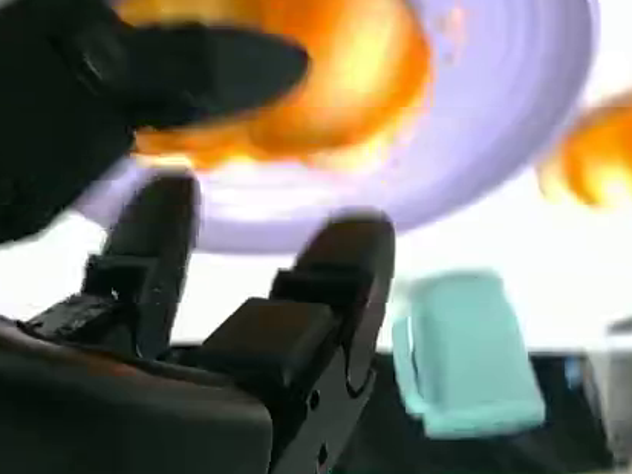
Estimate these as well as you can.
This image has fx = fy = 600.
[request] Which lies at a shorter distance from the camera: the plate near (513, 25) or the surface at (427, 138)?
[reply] The plate near (513, 25)
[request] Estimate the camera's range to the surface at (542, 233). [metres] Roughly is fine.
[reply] 0.36m
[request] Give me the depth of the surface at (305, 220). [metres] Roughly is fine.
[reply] 0.28m
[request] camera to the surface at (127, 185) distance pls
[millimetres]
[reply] 235mm
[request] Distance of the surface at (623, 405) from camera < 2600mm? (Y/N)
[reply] Y
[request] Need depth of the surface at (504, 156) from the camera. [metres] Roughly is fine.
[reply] 0.25m
